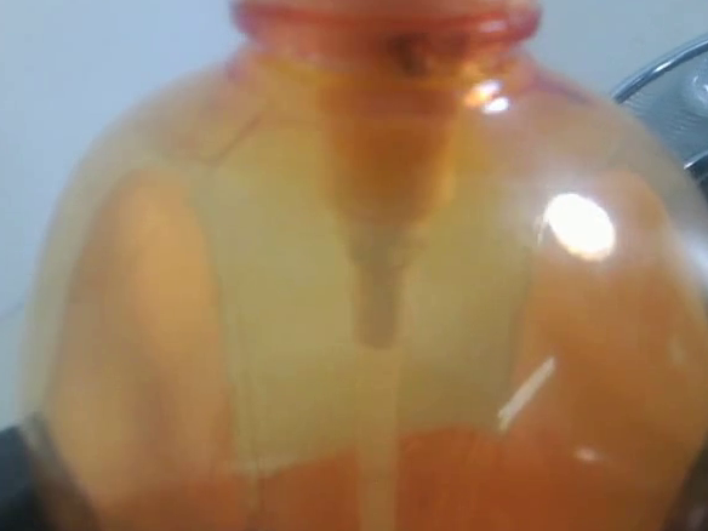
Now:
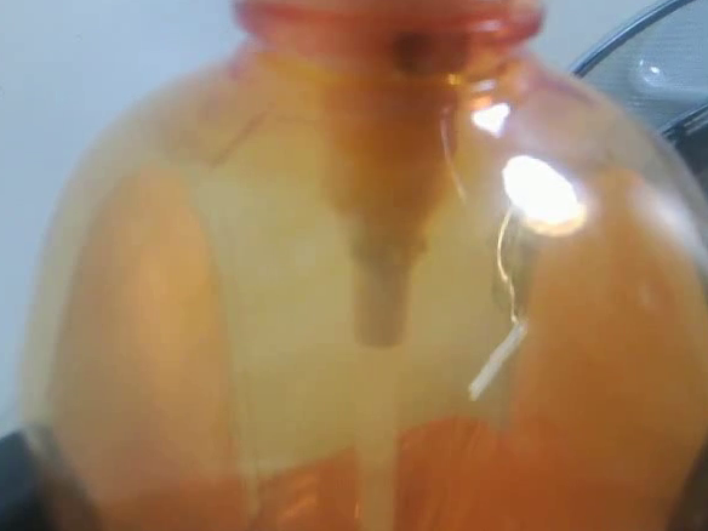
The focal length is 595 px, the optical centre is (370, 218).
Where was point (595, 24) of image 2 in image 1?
[654, 36]
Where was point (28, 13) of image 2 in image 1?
out of view
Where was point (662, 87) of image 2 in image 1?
out of view
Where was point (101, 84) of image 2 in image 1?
[169, 18]
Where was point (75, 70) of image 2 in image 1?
[148, 2]
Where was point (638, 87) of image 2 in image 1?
[694, 105]
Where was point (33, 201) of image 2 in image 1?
[90, 121]
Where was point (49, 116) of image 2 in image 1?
[116, 42]
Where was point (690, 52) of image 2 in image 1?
out of view
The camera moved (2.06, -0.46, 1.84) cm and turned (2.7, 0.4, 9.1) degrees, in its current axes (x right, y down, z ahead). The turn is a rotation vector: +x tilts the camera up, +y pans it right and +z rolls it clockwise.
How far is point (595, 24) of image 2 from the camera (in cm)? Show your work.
In image 1: (654, 36)
Lens distortion: small
With the camera's turn undone = (654, 36) rotated by (-2.7, -0.4, -9.1) degrees = (615, 25)
Shift in x = 615 - 595 = 20 px
Pixels from centre = 615 - 370 = 245 px
Depth = (focal length × move right - pixels from centre × move ahead) / shift = (595 × 2.06 - 245 × 1.84) / 20 = (1225.7 - 450.8) / 20 = 774.9 / 20 = 38.7 cm
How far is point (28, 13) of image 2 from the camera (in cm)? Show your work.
In image 1: out of view, so can't triangulate
Estimated depth ≈ 37.8 cm
